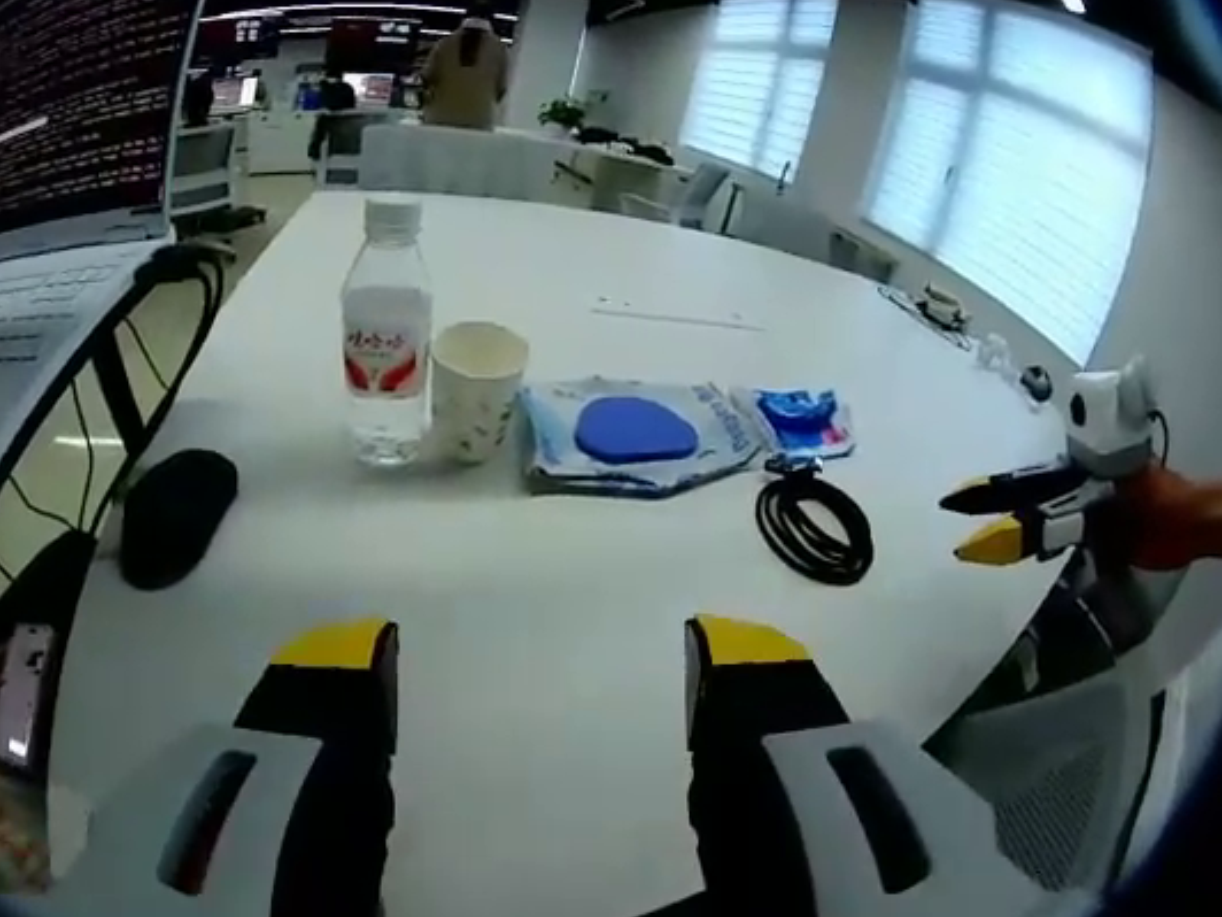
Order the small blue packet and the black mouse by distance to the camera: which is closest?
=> The black mouse.
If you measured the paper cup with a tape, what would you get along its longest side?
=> Roughly 0.097 m.
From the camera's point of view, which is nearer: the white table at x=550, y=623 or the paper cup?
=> The white table.
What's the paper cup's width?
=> Roughly 0.053 m.
